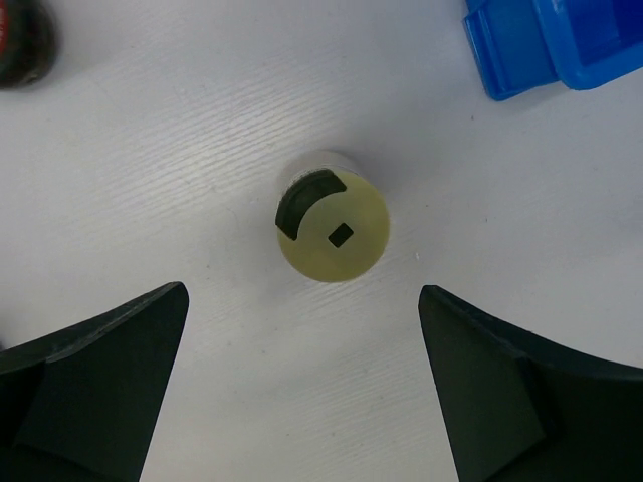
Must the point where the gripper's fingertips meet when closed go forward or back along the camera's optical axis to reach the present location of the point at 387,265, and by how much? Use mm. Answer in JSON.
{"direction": "forward", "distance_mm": 122}

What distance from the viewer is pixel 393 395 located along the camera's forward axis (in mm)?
298

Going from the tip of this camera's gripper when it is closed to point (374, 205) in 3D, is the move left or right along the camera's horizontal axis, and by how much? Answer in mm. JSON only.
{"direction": "right", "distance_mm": 28}

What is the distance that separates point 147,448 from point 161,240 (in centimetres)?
16.8

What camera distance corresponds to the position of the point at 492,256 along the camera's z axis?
0.897 ft

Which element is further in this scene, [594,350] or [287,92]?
[594,350]

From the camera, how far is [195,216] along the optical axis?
0.258 m

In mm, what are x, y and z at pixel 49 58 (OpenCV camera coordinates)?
(-156, -110, 226)

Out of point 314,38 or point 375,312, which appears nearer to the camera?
point 314,38

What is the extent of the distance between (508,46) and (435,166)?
0.077 m

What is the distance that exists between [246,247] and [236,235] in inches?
0.41

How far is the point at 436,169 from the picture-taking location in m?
0.257

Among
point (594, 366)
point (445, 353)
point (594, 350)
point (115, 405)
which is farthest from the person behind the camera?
point (594, 350)

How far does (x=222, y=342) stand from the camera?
0.281 metres

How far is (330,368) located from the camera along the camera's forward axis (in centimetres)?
29.0

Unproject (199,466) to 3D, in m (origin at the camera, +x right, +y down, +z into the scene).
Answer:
(-0.093, 0.173, 0.307)

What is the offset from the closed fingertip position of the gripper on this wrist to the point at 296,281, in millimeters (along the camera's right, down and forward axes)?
(-8, 7, 122)

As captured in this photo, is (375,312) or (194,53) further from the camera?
(375,312)

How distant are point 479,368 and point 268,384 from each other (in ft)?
0.722

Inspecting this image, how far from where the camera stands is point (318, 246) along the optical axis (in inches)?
6.08

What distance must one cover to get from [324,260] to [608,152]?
228 mm

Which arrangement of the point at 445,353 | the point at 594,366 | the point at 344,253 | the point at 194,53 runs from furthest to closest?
the point at 194,53 → the point at 344,253 → the point at 445,353 → the point at 594,366

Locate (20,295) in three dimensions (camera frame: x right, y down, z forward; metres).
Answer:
(-0.203, 0.033, 0.266)

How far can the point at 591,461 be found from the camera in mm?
63

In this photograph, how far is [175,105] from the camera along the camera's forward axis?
24.0 cm

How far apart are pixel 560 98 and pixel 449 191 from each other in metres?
0.090

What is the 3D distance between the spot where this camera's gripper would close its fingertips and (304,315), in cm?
13.3
